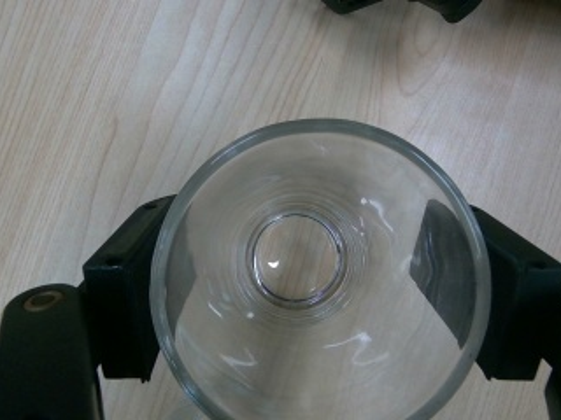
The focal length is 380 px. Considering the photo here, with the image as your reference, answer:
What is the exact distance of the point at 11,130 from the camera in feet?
0.605

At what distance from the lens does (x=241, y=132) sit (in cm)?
18.3

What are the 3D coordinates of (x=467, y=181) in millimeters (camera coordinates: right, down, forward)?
(88, -14, 181)

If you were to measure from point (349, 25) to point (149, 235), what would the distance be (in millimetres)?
155

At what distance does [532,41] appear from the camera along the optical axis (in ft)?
0.604

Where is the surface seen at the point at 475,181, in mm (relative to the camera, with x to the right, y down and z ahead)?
(92, -14, 181)

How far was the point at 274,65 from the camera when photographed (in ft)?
0.609

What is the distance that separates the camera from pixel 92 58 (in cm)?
18.6

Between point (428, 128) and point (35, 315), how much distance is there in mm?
173

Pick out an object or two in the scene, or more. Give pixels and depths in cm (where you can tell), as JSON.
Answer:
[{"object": "upright clear glass", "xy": [314, 263]}, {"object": "counter", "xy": [30, 105], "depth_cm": 18.5}]

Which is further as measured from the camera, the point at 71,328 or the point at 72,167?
the point at 72,167

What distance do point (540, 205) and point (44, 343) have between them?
0.201 m

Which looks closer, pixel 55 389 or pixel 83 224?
pixel 55 389

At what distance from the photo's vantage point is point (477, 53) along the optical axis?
7.25 inches

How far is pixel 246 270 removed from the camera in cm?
17.3

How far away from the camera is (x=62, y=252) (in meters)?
0.180

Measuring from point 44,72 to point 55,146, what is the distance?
0.125 ft
